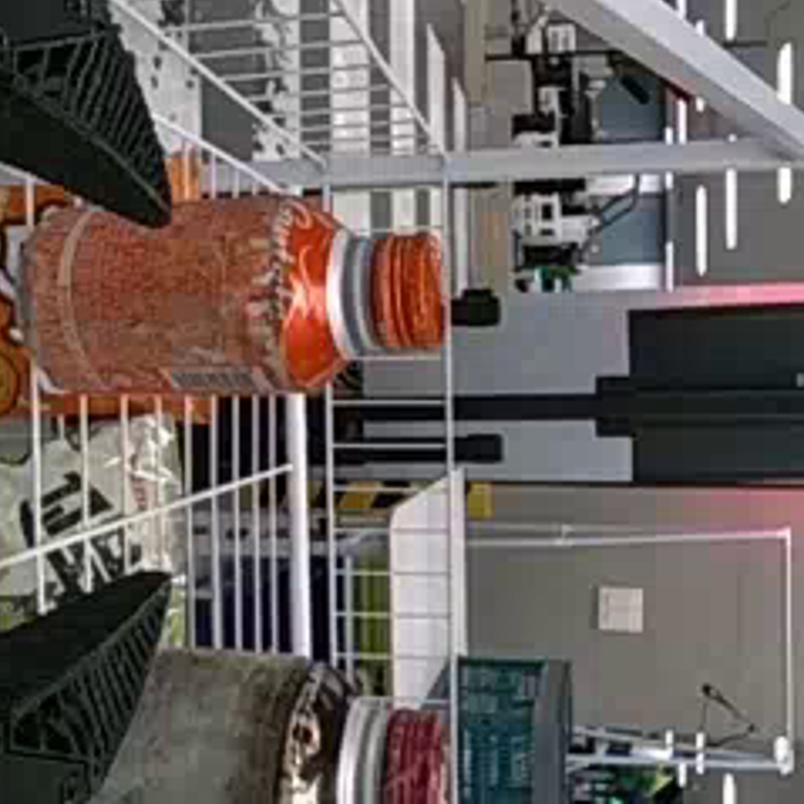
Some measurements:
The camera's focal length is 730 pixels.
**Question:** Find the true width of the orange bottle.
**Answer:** about 6.0 centimetres

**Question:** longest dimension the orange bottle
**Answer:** about 13.1 centimetres

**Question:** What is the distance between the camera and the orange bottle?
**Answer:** about 21.5 centimetres

